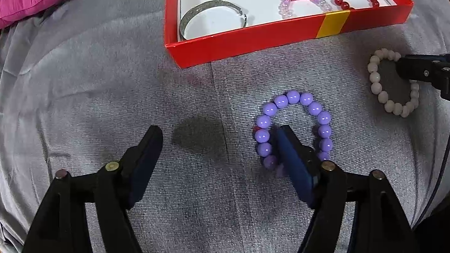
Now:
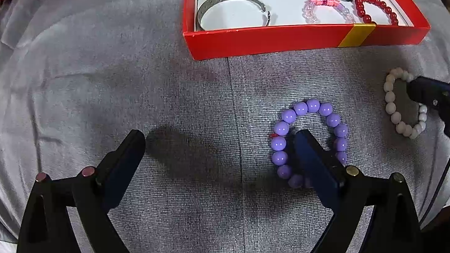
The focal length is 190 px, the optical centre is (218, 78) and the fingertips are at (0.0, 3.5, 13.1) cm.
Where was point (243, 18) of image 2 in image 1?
[222, 24]
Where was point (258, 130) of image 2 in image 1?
[242, 126]
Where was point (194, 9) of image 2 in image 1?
[177, 21]
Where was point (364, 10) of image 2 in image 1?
out of view
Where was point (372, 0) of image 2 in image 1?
out of view
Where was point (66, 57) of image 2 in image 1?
[68, 78]
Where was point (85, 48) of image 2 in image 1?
[84, 68]
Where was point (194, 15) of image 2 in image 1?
[177, 27]
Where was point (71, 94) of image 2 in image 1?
[75, 111]
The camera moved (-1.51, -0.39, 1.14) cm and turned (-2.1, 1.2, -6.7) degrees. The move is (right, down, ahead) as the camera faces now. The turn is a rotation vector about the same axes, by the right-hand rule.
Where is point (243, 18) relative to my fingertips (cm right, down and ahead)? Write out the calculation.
Same point in image 1: (222, 24)
Lens distortion: small
With the camera's turn undone = (222, 24) rotated by (2.1, -1.2, 6.7) degrees = (225, 17)
Parallax in x = 225 - 243 = -18 px
Pixels from centre = 225 - 218 = 7 px
Depth = (focal length * move right - pixels from centre * move ahead) / parallax = (190 * (-1.51) - 7 * 1.14) / (-18) = (-286.9 - 7.98) / (-18) = -294.88 / (-18) = 16.4 cm
Right of the camera ≈ 2.3 cm
Down from the camera ≈ -5.4 cm
From the fingertips = (right, down, depth) - fingertips = (2.3, -5.4, 16.4) - (0.0, 3.5, 13.1) = (2.3, -8.9, 3.3) cm
If I closed now, would that point be between the fingertips? no
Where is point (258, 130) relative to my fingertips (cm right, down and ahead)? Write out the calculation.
Same point in image 1: (242, 126)
Lens distortion: small
With the camera's turn undone = (242, 126) rotated by (2.1, -1.2, 6.7) degrees = (232, 121)
Parallax in x = 232 - 258 = -26 px
Pixels from centre = 232 - 218 = 14 px
Depth = (focal length * move right - pixels from centre * move ahead) / parallax = (190 * (-1.51) - 14 * 1.14) / (-26) = (-286.9 - 15.96) / (-26) = -302.86 / (-26) = 11.6 cm
Right of the camera ≈ 2.6 cm
Down from the camera ≈ 3.3 cm
From the fingertips = (right, down, depth) - fingertips = (2.6, 3.3, 11.6) - (0.0, 3.5, 13.1) = (2.6, -0.2, -1.5) cm
If I closed now, would that point be between the fingertips? maybe
